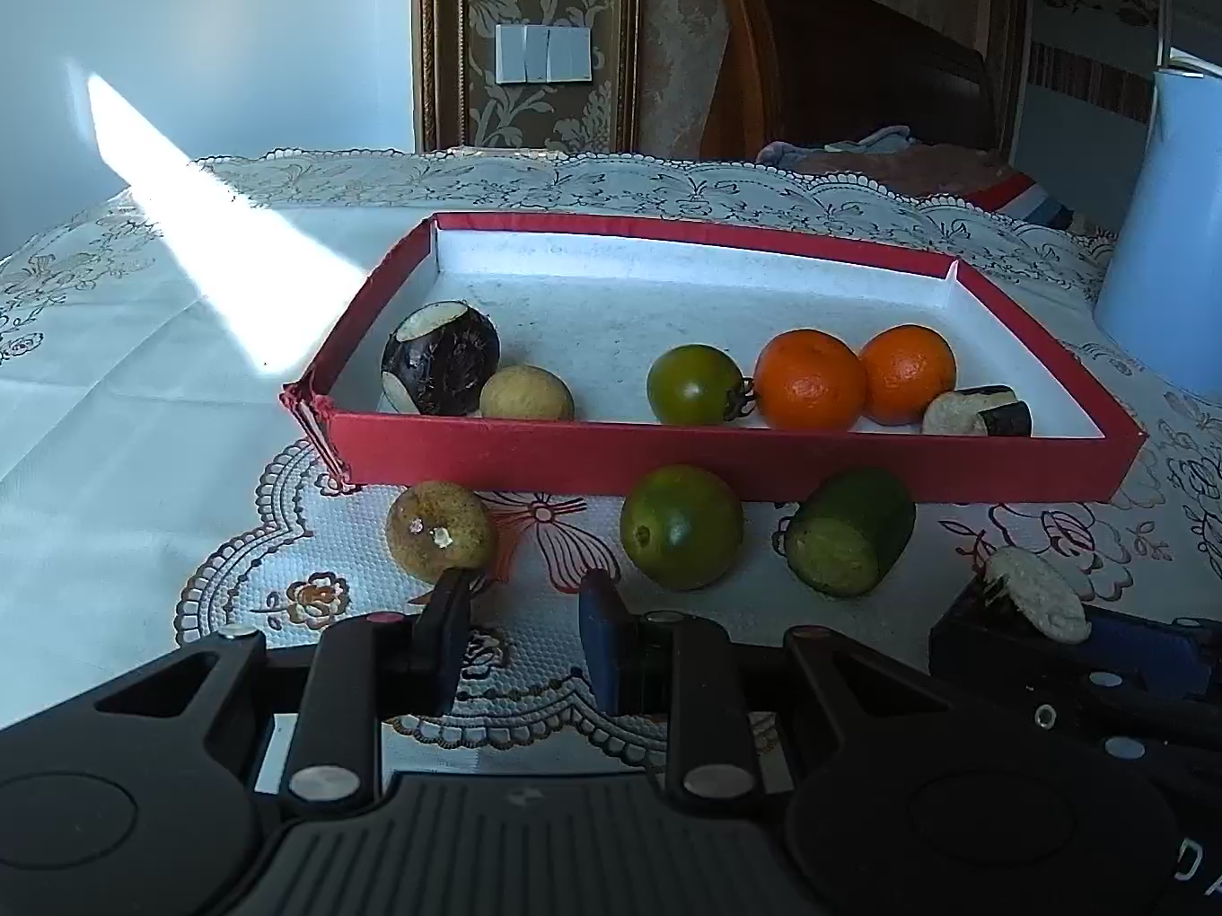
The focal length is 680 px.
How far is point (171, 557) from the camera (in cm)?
18.2
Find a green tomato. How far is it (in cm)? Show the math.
Pixel: (692, 383)
Edges: (646, 384), (746, 384)
Apparent size = 746 - 646 = 100 px
True size ≈ 3.5 cm
Distance from the camera = focal length · true size / apparent size = 680 · 3.5 / 100 = 23.8 cm
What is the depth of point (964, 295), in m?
0.33
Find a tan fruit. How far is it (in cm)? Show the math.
Pixel: (438, 525)
Edges: (388, 544), (489, 513)
Apparent size = √((489 - 388)² + (544 - 513)²) = 106 px
True size ≈ 2.8 cm
Distance from the camera = focal length · true size / apparent size = 680 · 2.8 / 106 = 18.0 cm
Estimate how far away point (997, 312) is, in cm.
29.6
